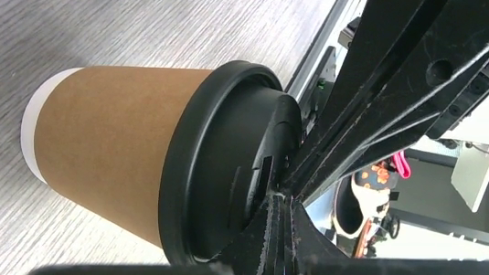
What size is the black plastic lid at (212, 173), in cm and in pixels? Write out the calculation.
Physical size ~ 8.0 cm
Opposite edges: (165, 252), (273, 74)
Apparent size = sqrt((273 - 165)**2 + (252 - 74)**2) = 208 px
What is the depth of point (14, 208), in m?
0.153
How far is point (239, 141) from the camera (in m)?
0.118
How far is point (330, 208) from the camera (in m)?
0.920
